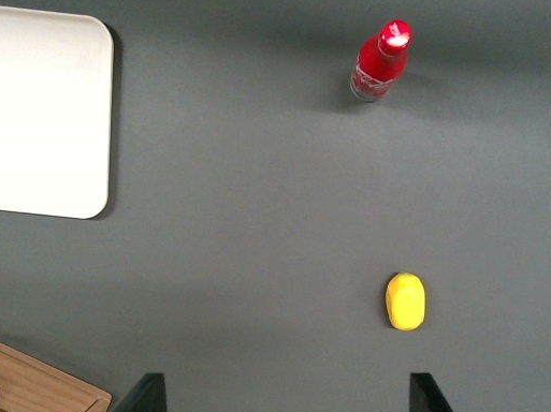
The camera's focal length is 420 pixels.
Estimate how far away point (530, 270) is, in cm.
58.9
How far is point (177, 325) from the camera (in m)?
0.601
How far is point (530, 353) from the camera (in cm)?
60.6
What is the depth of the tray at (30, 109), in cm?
56.2
